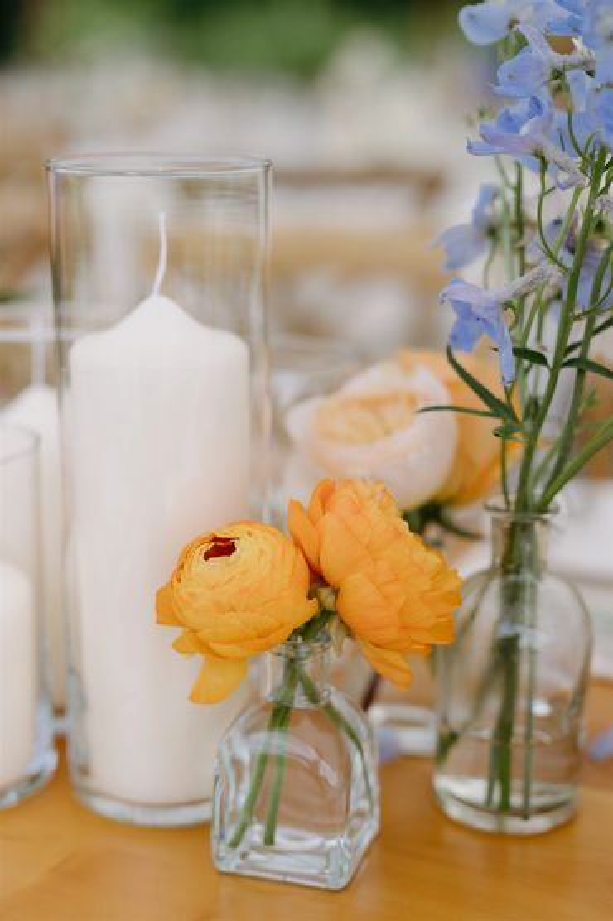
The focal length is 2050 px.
Q1. Before I go further, how long is the glass cylinder rim at (156,164) in mm?
A1. 92

Q2. Before I go further, how long is the clear glass bud vase at (514,689) in mm?
A2. 131

Q3. Before I go further, how long is the white candle in glass at (141,527) in mm?
A3. 221

